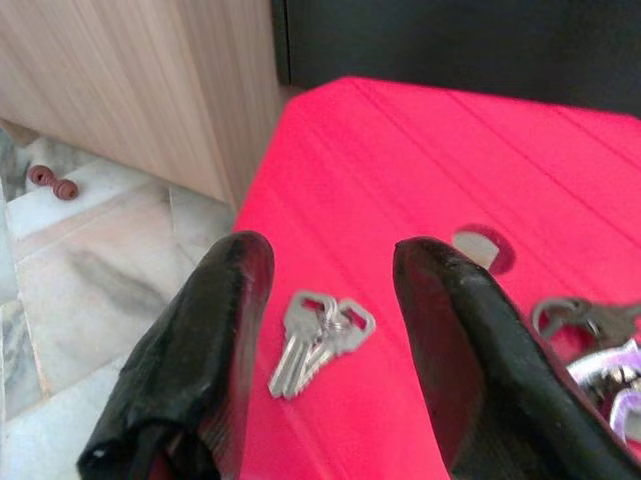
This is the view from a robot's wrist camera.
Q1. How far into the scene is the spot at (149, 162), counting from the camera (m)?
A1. 0.673

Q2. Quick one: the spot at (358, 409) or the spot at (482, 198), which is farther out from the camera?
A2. spot at (482, 198)

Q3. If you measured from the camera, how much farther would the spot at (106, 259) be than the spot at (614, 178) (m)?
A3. 0.495

